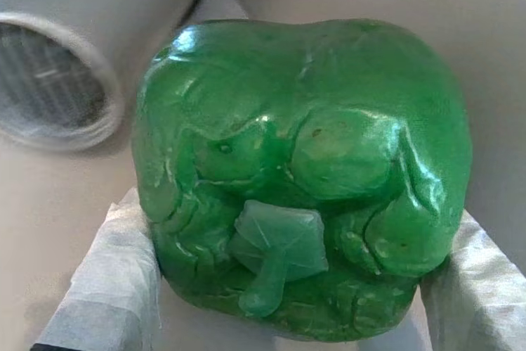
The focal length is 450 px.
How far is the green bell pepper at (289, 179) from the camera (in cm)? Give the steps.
Physical size ≈ 6.4 cm
Opposite edges: (137, 179), (467, 181)
Size in pixels = √((467 - 137)² + (181 - 179)²) = 330 px
Distance from the camera = focal length × physical size / size in pixels = 450 × 6.4 / 330 = 8.7 cm
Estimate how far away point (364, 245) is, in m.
0.086
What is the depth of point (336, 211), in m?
0.085
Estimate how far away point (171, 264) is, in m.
0.099
